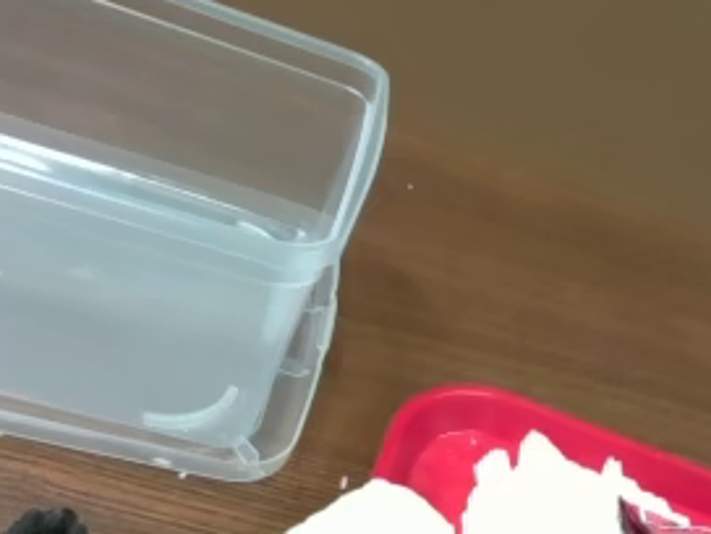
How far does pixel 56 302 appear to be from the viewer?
29.1 cm

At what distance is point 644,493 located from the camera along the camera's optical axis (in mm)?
337

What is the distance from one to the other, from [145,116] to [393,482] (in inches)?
9.20

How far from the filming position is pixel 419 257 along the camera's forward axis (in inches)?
18.83

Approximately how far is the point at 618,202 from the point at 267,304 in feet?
1.343

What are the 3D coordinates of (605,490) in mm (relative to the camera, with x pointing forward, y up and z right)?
(343, -93, 104)

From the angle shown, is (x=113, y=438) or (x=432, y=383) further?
(x=432, y=383)

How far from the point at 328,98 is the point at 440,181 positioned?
0.521 ft

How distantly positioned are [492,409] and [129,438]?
0.479ft

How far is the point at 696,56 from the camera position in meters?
0.558

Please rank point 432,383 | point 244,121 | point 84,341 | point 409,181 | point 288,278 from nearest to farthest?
point 288,278 → point 84,341 → point 432,383 → point 244,121 → point 409,181

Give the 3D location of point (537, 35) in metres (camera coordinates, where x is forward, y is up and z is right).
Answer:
(0.568, 0.159, 0.125)

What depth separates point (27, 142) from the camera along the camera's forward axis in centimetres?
45.8

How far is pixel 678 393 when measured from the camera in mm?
438

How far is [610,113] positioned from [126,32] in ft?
1.092

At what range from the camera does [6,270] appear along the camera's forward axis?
285mm

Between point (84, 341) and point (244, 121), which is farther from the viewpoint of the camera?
point (244, 121)

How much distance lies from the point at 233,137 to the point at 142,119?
46mm

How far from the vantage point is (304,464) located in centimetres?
33.3

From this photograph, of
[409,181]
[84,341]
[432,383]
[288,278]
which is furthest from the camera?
[409,181]

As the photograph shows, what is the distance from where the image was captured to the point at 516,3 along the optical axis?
0.559 m

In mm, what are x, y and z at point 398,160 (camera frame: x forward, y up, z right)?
(569, 71, 31)

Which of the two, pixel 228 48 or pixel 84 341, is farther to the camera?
pixel 228 48
